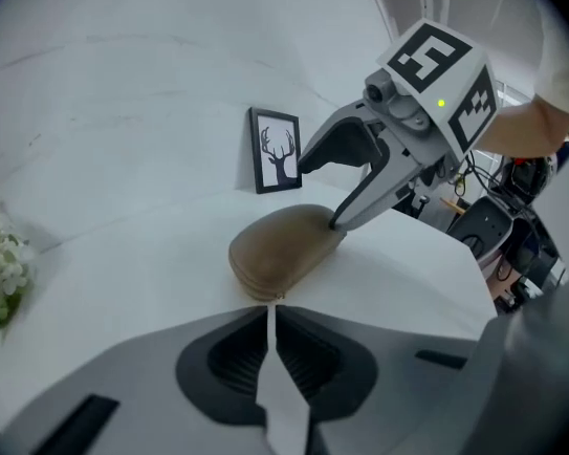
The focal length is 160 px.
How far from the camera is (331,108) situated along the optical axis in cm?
56.7

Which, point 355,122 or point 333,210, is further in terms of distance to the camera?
point 333,210

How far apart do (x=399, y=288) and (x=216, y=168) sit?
1.315 ft

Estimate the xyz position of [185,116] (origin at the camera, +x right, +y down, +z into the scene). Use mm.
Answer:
(-177, -207, 226)

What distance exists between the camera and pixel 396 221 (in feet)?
1.213

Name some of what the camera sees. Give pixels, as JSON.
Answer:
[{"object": "pale wall", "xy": [126, 90]}]

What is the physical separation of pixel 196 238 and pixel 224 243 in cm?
4.4

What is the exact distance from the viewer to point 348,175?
3.488ft

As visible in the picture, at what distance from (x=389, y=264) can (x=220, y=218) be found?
11.31 inches

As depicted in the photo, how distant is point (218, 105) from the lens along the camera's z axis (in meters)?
0.261

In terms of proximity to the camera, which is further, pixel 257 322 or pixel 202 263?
pixel 202 263

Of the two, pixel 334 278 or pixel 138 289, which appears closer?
pixel 138 289

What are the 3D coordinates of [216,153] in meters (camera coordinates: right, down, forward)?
(-0.146, -0.163, 0.309)

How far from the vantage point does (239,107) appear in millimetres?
297

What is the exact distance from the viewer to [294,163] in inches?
17.14

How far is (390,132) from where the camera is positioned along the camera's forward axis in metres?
0.110

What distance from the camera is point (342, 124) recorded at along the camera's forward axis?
0.502 ft

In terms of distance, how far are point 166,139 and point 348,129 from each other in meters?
0.291
